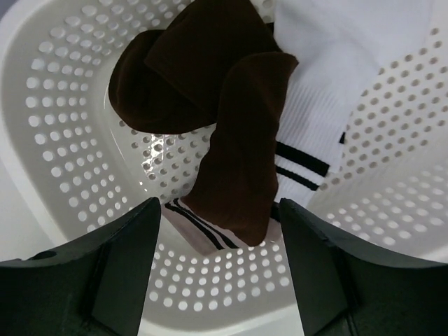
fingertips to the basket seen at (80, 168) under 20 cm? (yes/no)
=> yes
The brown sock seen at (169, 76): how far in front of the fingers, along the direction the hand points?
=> 9.4 cm
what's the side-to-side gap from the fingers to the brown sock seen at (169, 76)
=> left by 3.8 cm
